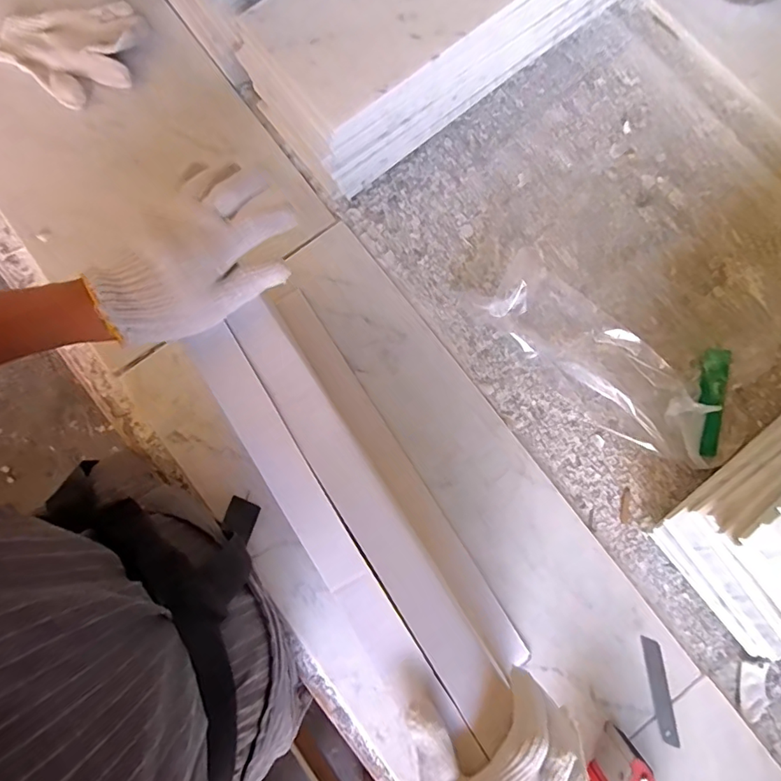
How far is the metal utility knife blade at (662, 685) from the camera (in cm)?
48.7
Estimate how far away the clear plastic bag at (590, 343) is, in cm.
52.6
